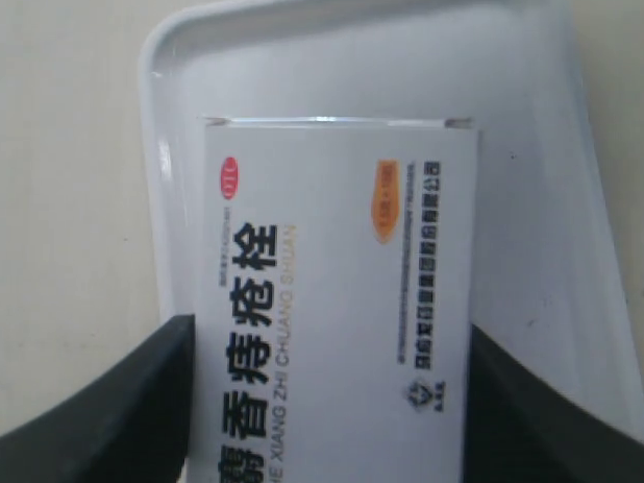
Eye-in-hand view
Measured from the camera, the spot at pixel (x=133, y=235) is 250 mm away.
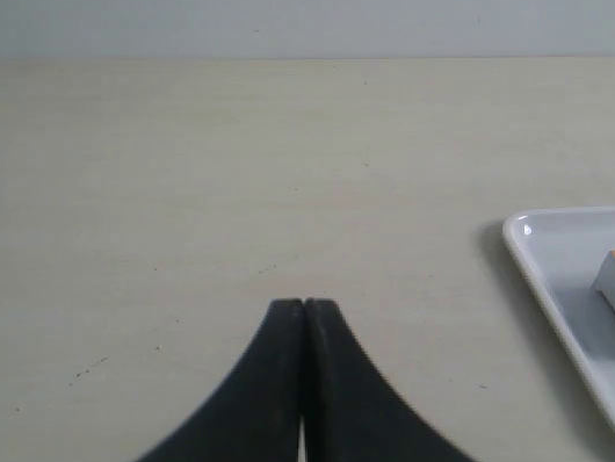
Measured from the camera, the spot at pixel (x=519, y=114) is 558 mm away.
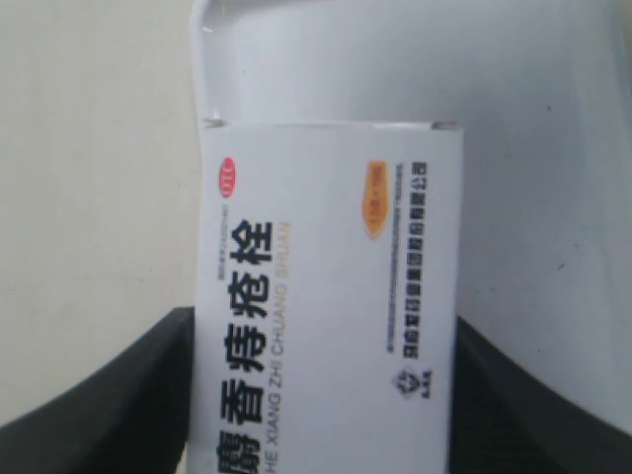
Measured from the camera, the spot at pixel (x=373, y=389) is 104 mm away.
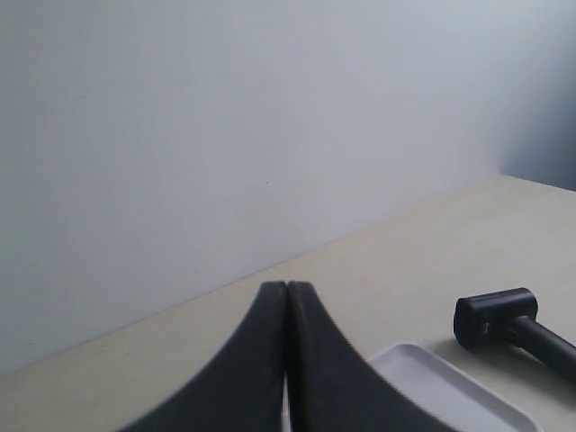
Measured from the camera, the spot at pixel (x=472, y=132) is 1037 mm away.
